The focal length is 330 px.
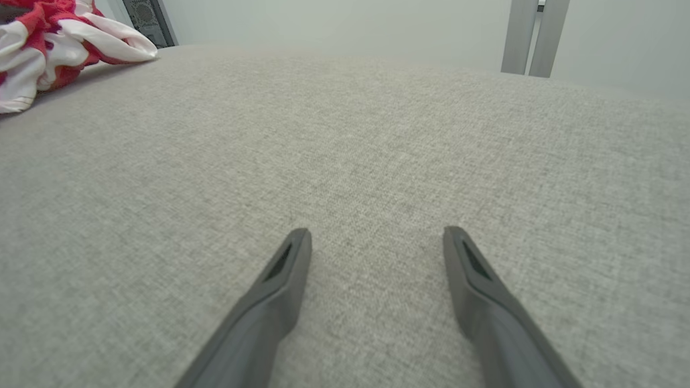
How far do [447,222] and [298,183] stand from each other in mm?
65

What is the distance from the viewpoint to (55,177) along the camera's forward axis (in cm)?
18.3

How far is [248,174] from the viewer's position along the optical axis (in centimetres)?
15.5

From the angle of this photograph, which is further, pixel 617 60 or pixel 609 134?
pixel 617 60

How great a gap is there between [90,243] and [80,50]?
0.976ft

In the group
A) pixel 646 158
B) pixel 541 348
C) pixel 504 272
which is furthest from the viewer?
pixel 646 158

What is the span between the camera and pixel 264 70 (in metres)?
0.28

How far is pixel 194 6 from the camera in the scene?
0.95 meters

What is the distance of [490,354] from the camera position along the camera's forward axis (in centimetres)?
6.8

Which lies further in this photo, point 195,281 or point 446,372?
point 195,281

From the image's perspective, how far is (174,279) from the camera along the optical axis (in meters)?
0.11

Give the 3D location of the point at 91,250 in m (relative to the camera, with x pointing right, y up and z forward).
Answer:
(-0.098, -0.022, 0.130)

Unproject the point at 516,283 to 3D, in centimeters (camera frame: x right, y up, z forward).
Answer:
(4.9, -2.6, 9.0)

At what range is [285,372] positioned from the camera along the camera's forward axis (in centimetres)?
8.2

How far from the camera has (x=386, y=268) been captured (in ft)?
0.33

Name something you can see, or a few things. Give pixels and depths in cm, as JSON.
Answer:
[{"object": "garment", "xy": [23, 51], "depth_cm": 30.1}]

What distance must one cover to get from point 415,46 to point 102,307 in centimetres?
64.0
